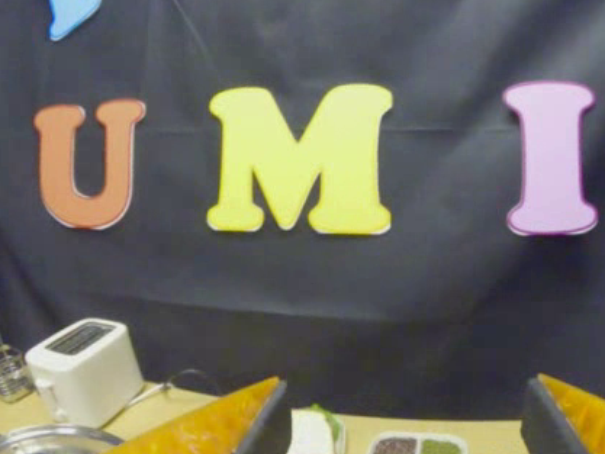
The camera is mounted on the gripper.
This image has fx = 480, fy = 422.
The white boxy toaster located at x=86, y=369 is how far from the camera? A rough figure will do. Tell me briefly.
Close to 74 centimetres.
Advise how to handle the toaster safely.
Unplug it and grip its sides.
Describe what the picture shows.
A gripper with orange fingers faces a light-coloured table holding a white toaster, a shiny metal item and a container with dark and green contents, in front of a black cloth backdrop with large colourful letters.
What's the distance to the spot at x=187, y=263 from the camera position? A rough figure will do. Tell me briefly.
94 centimetres, roughly.
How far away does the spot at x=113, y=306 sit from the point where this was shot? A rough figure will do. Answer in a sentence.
It's roughly 100 centimetres from the lens.
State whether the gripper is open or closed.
Open
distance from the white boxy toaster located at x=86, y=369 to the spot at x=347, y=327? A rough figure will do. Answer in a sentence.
It's about 51 centimetres.
